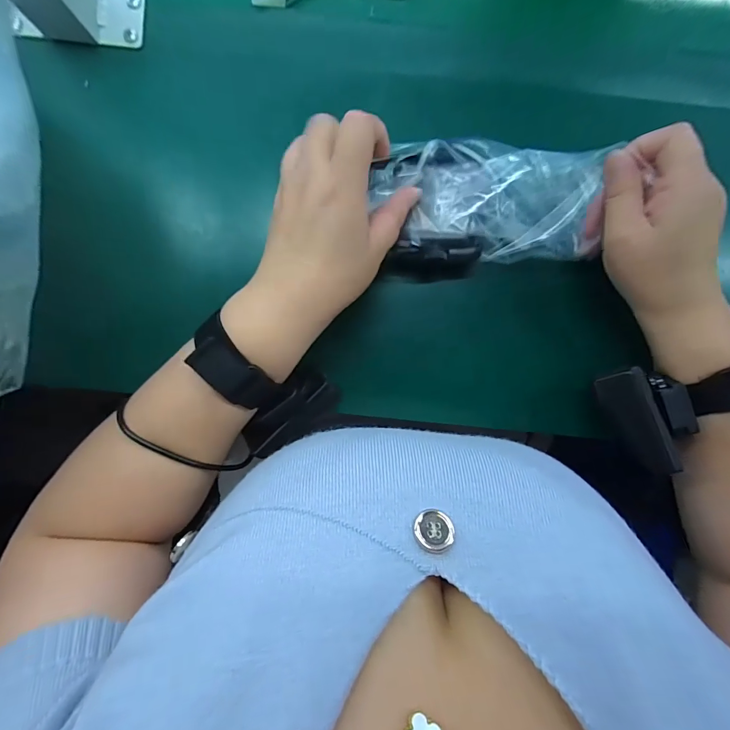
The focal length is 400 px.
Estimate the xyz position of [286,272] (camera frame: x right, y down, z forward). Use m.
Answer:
(-0.046, -0.054, 0.234)

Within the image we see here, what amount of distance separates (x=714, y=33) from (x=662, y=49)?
0.111 ft

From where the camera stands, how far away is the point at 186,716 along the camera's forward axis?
13.2cm

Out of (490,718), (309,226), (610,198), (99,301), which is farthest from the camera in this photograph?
(99,301)

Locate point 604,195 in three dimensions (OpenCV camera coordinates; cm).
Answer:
(15.7, -11.1, 26.2)

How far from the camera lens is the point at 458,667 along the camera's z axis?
159mm

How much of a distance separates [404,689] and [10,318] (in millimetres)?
282

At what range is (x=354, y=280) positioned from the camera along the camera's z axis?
0.248m

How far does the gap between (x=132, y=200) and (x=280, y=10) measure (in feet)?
0.627

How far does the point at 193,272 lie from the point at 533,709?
0.393 metres

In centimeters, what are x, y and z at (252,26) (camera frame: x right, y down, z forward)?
(-8.8, -26.6, 31.5)

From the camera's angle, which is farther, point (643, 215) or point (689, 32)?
point (689, 32)

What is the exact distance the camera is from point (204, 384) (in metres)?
0.230

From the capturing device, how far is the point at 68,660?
6.57 inches

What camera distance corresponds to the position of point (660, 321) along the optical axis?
0.252 m

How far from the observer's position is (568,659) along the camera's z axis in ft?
0.490

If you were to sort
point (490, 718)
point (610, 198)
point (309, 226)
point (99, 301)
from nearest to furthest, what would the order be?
point (490, 718)
point (309, 226)
point (610, 198)
point (99, 301)

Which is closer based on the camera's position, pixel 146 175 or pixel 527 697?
pixel 527 697

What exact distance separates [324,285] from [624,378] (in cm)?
20.2

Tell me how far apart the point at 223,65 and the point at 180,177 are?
0.318 ft

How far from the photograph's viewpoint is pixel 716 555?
27.5 centimetres

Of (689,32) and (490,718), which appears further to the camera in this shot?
(689,32)

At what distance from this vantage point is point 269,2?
0.305 m
